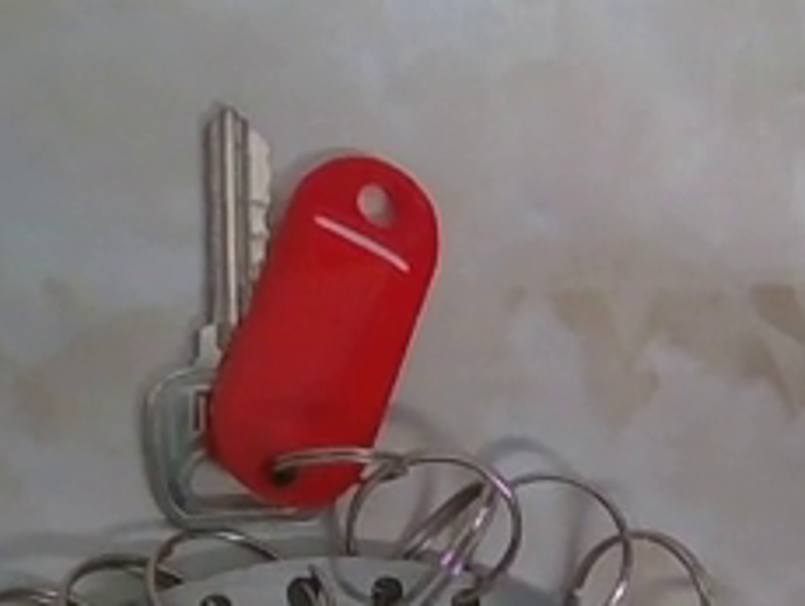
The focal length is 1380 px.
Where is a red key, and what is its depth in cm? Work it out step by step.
Location: (316, 355)
Endpoints: (263, 499), (385, 163)
Apparent size = √((385 - 263)² + (499 - 163)²) = 357 px
Physical size ≈ 4.8 cm
Distance = focal length · physical size / apparent size = 1380 · 4.8 / 357 = 18.6 cm
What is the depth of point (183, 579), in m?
0.17
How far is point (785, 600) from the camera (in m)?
0.21
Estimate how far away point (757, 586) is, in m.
0.21
